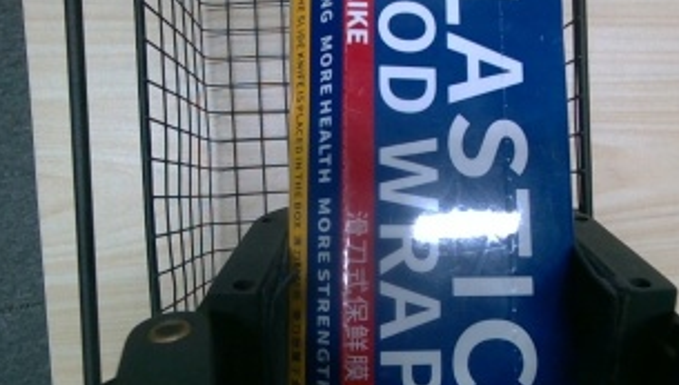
### The spot at pixel <528, 314> is how far from the camera? A rough figure will do. Say it as you would aloud.
eight centimetres

### More than 30 centimetres between the camera and the spot at pixel <261, 12>? Answer yes or no.
no

### Tell me the distance from the viewpoint to the spot at pixel <148, 161>. A rough figure will do. Say it as you would aloud.
sixteen centimetres

### Let me check the distance from the spot at pixel <194, 92> to the spot at pixel <65, 243>. A rough figure will do. Say it as you would aloud.
nine centimetres

